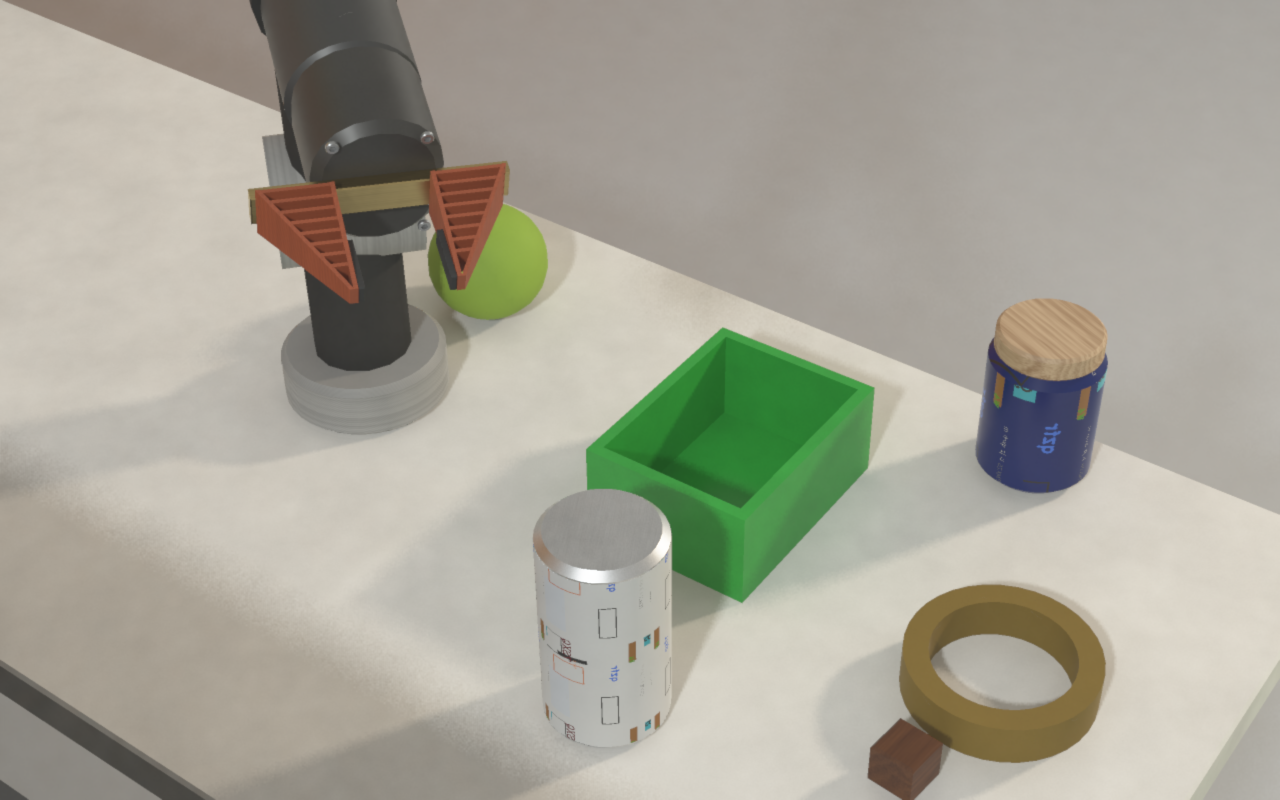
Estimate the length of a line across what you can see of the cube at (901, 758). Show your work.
Real size ~ 3.4 cm
Edges: (875, 742), (933, 778)
Size in pixels = sqrt((933 - 875)**2 + (778 - 742)**2) = 68 px
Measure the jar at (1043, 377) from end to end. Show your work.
Real size ~ 11.1 cm
Edges: (1025, 491), (1057, 299)
Size in pixels = sqrt((1057 - 1025)**2 + (491 - 299)**2) = 195 px
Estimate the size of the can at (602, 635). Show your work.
Real size ~ 13.2 cm
Edges: (602, 489), (602, 747)
Size in pixels = 747 - 489 = 258 px
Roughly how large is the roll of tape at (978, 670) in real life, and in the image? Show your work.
Real size ~ 10.1 cm
Edges: (901, 659), (1102, 688)
Size in pixels = sqrt((1102 - 901)**2 + (688 - 659)**2) = 203 px
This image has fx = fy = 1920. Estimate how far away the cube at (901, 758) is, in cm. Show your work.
Distance = focal length * real size / size in pixels = 1920 * 3.4 / 68 = 96.0 cm
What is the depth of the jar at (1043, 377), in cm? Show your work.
Distance = focal length * real size / size in pixels = 1920 * 11.1 / 195 = 109.3 cm
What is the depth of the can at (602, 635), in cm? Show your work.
Distance = focal length * real size / size in pixels = 1920 * 13.2 / 258 = 98.2 cm
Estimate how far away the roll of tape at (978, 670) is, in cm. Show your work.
Distance = focal length * real size / size in pixels = 1920 * 10.1 / 203 = 95.5 cm
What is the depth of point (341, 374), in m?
1.150
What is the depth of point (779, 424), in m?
1.146
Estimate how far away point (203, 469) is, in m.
1.136
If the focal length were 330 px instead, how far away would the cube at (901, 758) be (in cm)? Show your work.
Distance = focal length * real size / size in pixels = 330 * 3.4 / 68 = 16.5 cm
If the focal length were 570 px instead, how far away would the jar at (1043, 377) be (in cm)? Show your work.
Distance = focal length * real size / size in pixels = 570 * 11.1 / 195 = 32.4 cm
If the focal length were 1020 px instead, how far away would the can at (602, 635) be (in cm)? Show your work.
Distance = focal length * real size / size in pixels = 1020 * 13.2 / 258 = 52.2 cm
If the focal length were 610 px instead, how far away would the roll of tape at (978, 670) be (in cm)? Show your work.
Distance = focal length * real size / size in pixels = 610 * 10.1 / 203 = 30.3 cm
